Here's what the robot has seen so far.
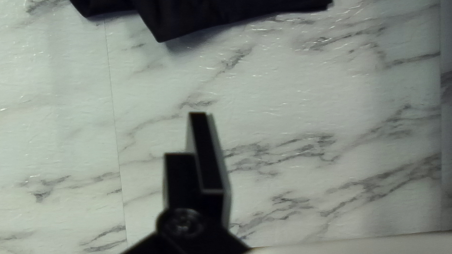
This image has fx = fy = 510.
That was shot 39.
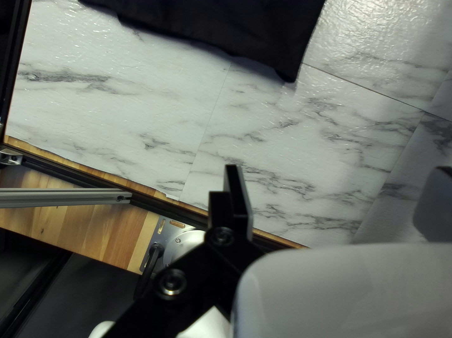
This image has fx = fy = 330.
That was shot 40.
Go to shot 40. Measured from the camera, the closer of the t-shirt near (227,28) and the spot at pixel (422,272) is the spot at pixel (422,272).
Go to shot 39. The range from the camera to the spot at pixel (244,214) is 50 centimeters.
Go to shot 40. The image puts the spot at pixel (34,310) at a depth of 83 centimeters.
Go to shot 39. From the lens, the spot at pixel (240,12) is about 47 centimeters away.
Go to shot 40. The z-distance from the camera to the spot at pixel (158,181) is 55 centimeters.
